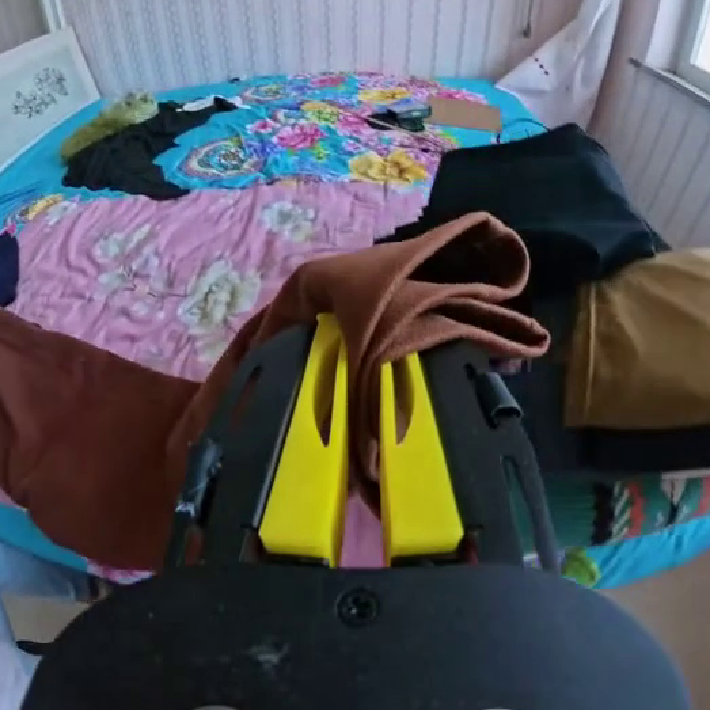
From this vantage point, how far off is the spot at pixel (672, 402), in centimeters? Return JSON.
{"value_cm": 22.8}
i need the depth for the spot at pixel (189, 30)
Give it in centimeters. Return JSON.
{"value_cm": 126.1}
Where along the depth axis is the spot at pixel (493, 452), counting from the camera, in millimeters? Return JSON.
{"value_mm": 75}
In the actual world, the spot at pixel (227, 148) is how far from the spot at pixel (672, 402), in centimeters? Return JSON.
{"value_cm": 120.4}
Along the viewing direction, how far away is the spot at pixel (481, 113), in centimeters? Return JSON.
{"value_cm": 116.5}
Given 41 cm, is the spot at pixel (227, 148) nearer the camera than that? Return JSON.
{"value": false}
